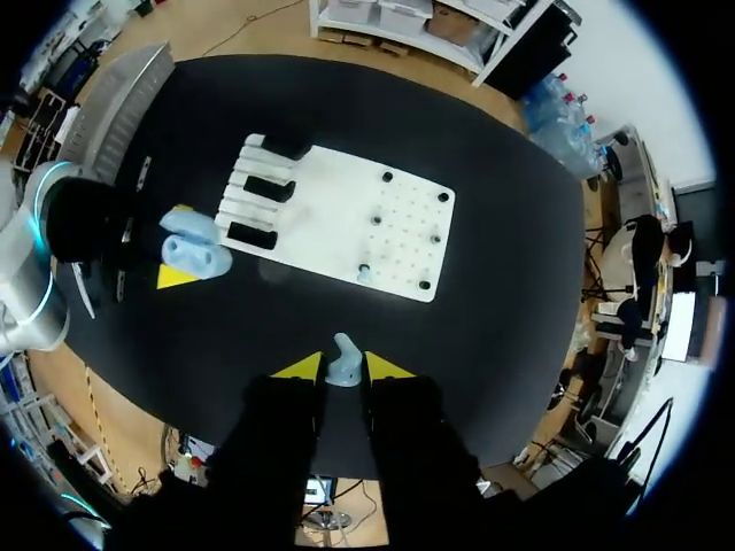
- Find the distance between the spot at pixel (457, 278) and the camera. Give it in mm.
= 312
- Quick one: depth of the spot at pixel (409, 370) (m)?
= 0.304
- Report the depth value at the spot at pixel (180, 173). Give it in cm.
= 27.0
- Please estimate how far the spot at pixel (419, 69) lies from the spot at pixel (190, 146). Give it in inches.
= 59.5
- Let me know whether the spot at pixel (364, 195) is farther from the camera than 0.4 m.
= No
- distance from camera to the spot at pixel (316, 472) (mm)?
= 287
